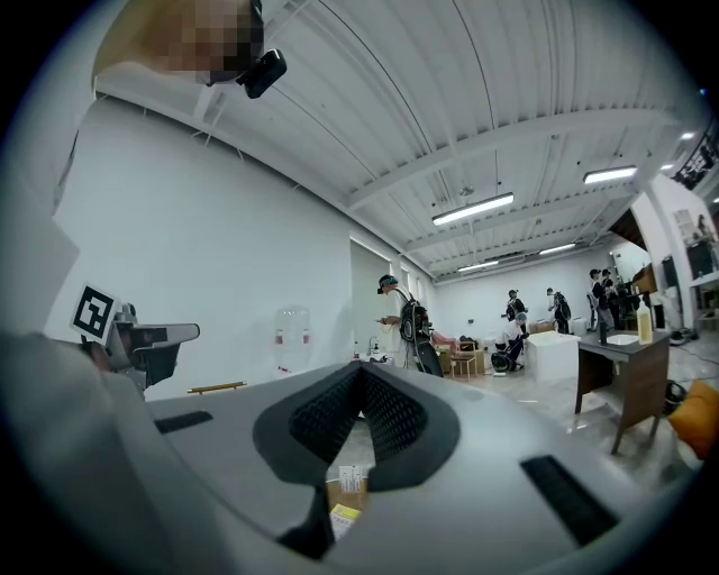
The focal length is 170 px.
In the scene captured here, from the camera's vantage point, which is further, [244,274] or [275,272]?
[275,272]

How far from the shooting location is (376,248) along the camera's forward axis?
3.246 m

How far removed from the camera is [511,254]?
3.982 metres

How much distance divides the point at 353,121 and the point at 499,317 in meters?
5.697

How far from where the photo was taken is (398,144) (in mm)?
1542

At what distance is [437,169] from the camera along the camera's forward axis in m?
1.631

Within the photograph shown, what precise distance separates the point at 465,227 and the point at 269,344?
12.270 feet

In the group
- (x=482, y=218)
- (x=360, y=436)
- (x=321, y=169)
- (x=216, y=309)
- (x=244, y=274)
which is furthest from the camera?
(x=482, y=218)

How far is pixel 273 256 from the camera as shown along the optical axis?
146.6 centimetres

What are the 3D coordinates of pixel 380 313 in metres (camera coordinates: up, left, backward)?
(-0.600, -0.279, -2.986)

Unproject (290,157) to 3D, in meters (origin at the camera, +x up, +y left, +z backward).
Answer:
(1.384, 0.838, -1.590)

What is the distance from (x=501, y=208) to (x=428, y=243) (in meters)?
1.616

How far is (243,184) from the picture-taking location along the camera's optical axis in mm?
1300

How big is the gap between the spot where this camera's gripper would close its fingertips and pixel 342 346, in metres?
1.940

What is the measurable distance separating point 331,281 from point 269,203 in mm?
1103

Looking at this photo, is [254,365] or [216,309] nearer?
[216,309]

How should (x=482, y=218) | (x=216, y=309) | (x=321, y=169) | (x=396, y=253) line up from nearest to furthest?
(x=216, y=309), (x=321, y=169), (x=482, y=218), (x=396, y=253)

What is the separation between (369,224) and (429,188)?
108.9 centimetres

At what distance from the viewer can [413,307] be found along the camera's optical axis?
5.228ft

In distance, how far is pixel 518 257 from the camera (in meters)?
3.889

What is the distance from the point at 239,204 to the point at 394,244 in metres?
2.836

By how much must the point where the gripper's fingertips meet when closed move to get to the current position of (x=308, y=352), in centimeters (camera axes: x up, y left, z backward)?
(-48.5, 41.4, -107.7)

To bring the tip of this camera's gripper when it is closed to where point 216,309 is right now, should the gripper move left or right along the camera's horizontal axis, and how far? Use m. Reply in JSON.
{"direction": "left", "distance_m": 1.055}

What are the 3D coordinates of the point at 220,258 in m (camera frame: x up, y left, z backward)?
(0.164, 1.103, -1.073)

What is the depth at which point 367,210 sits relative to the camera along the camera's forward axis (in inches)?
105.51

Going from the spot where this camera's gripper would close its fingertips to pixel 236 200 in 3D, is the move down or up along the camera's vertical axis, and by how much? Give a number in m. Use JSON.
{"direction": "up", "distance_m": 0.770}

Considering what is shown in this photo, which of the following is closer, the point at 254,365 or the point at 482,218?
the point at 254,365
